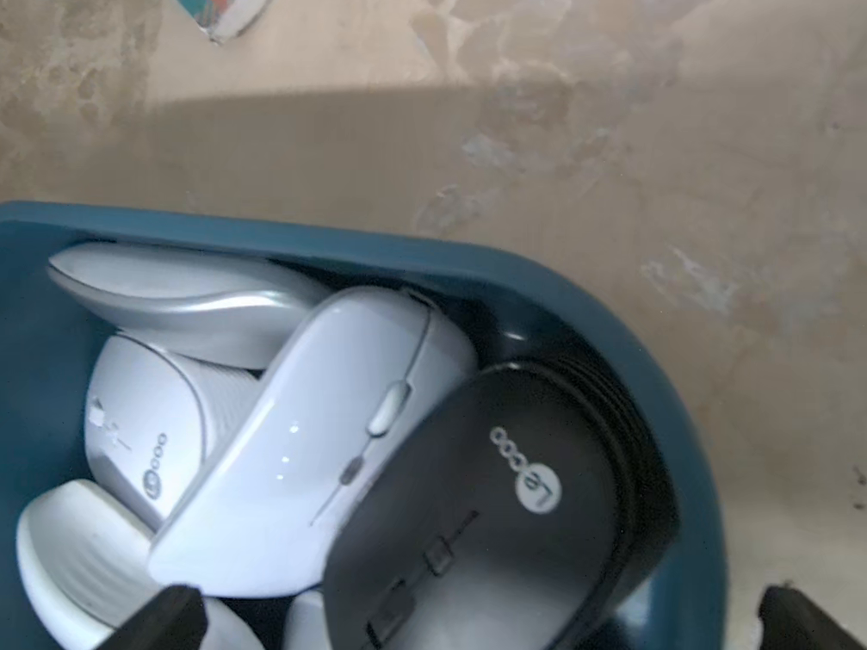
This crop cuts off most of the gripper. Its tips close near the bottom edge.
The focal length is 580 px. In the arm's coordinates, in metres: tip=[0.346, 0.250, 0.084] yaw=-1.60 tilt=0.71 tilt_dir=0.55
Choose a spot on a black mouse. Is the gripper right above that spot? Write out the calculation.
Black mouse: pixel (515, 521)
Where the gripper would land: (594, 521)
Offset right in the picture ≈ -0.003 m
Offset up in the picture ≈ 0.011 m
Picture right, in the arm's axes = (cos(yaw), sin(yaw)) = (cos(-1.60), sin(-1.60)) = (-0.029, -1.000)
Picture up, in the arm's axes = (-sin(yaw), cos(yaw)) = (1.000, -0.029)
Move = offset right × picture right + offset up × picture up = -0.003 × (-0.029, -1.000) + 0.011 × (1.000, -0.029) = (0.011, 0.003) m
Target = tip + move = (0.346, 0.250) + (0.011, 0.003) = (0.357, 0.253) m
Distance to move = √(0.011² + 0.003²) = 0.011 m
Lined up (within 0.02 m)? 0.011 < 0.02, so yes
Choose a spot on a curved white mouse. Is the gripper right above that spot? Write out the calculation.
Curved white mouse: pixel (83, 542)
Where the gripper would land: (594, 521)
Offset right in the picture ≈ -0.145 m
Offset up in the picture ≈ -0.011 m
Picture right, in the arm's axes = (cos(yaw), sin(yaw)) = (cos(-1.60), sin(-1.60)) = (-0.029, -1.000)
Picture up, in the arm's axes = (-sin(yaw), cos(yaw)) = (1.000, -0.029)
Move = offset right × picture right + offset up × picture up = -0.145 × (-0.029, -1.000) + (-0.011) × (1.000, -0.029) = (-0.007, 0.145) m
Target = tip + move = (0.346, 0.250) + (-0.007, 0.145) = (0.339, 0.395) m
Distance to move = √((-0.007)² + 0.145²) = 0.145 m
Lined up (within 0.02 m)? 0.145 ≥ 0.02, so no
